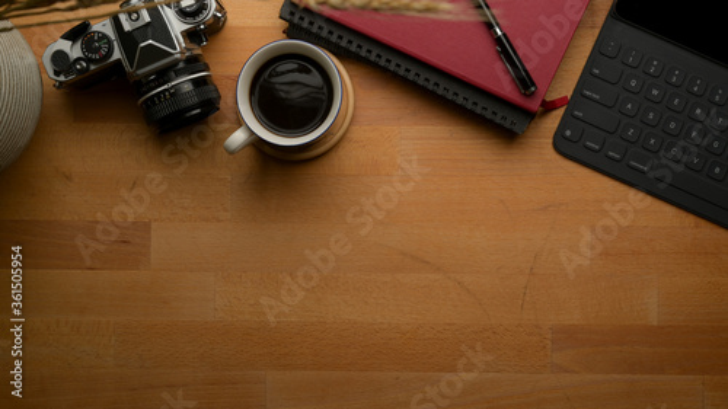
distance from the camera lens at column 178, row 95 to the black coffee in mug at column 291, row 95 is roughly 8.1 cm
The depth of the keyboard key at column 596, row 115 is 68.3 cm.
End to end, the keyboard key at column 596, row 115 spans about 3.7 cm.
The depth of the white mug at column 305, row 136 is 64.7 cm.
